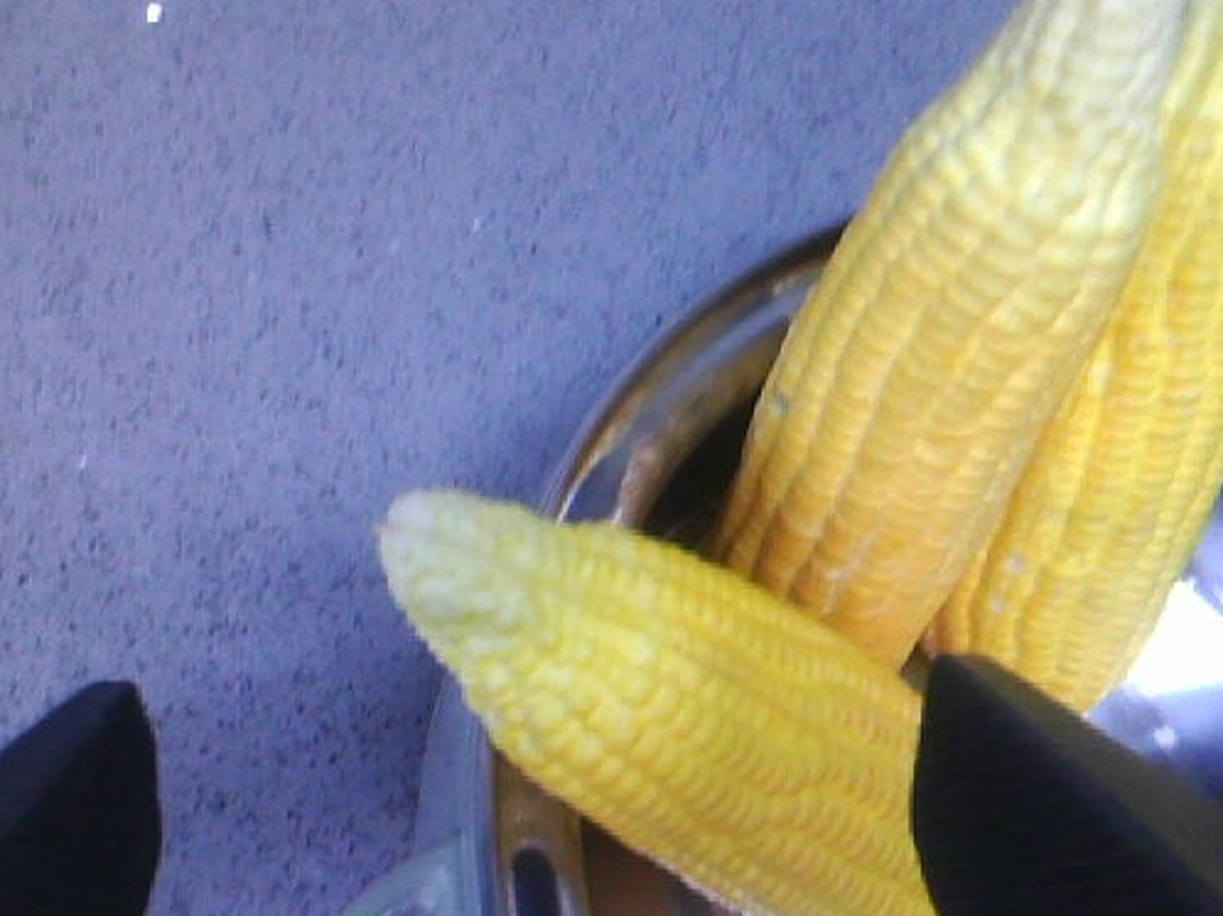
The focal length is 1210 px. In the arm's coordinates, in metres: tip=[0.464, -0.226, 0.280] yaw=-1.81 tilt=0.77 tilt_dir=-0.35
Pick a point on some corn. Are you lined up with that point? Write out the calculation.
Corn: pixel (647, 683)
Where the gripper would land if it went straight down: (470, 814)
Error right in the picture ≈ 0.022 m
Error up in the picture ≈ 0.015 m
Picture right, in the arm's axes = (cos(yaw), sin(yaw)) = (cos(-1.81), sin(-1.81)) = (-0.237, -0.972)
Picture up, in the arm's axes = (-sin(yaw), cos(yaw)) = (0.972, -0.237)
Move = error right × picture right + error up × picture up = 0.022 × (-0.237, -0.972) + 0.015 × (0.972, -0.237) = (0.009, -0.025) m
New position = tip + move = (0.464, -0.226) + (0.009, -0.025) = (0.473, -0.251) m
Distance to move = √(0.009² + (-0.025)²) = 0.027 m
Lined up (within 0.02 m)? 0.027 ≥ 0.02, so no
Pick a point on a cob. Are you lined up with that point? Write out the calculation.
Cob: pixel (941, 335)
Where the gripper would land if it went straight down: (470, 814)
Error right in the picture ≈ 0.069 m
Error up in the picture ≈ 0.068 m
Picture right, in the arm's axes = (cos(yaw), sin(yaw)) = (cos(-1.81), sin(-1.81)) = (-0.237, -0.972)
Picture up, in the arm's axes = (-sin(yaw), cos(yaw)) = (0.972, -0.237)
Move = error right × picture right + error up × picture up = 0.069 × (-0.237, -0.972) + 0.068 × (0.972, -0.237) = (0.050, -0.083) m
New position = tip + move = (0.464, -0.226) + (0.050, -0.083) = (0.514, -0.309) m
Distance to move = √(0.050² + (-0.083)²) = 0.097 m
Lined up (within 0.02 m)? 0.097 ≥ 0.02, so no
